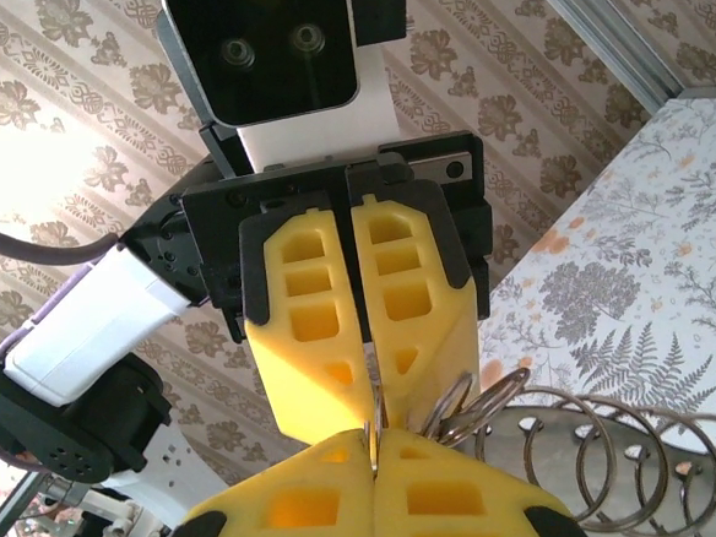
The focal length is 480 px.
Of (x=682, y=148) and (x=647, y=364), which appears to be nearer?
(x=647, y=364)

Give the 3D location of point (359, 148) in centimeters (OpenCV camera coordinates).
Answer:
(0.1, -3.8, 15.1)

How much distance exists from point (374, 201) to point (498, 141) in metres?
0.645

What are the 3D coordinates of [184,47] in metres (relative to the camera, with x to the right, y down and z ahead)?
(-0.042, -0.053, 0.115)

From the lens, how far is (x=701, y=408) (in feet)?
1.180

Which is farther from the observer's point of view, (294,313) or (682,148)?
(682,148)

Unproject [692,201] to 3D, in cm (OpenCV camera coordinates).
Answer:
(35.6, -7.1, 49.8)

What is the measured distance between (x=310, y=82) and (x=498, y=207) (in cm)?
66.9

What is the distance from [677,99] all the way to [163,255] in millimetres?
690

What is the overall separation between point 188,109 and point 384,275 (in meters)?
0.656

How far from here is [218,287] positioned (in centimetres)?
16.4

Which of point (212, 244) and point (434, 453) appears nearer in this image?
point (434, 453)

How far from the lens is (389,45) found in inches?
26.30

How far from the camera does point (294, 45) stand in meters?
0.120

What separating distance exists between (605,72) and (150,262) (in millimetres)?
703

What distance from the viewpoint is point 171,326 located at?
786 millimetres

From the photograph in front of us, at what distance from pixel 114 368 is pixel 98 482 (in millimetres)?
89

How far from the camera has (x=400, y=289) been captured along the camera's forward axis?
0.112 meters

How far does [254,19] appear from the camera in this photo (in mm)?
114

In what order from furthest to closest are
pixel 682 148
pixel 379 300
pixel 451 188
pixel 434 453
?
pixel 682 148 > pixel 451 188 > pixel 379 300 > pixel 434 453

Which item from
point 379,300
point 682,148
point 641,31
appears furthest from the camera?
point 641,31

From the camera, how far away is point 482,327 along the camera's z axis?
685 millimetres

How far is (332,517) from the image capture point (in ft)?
0.232
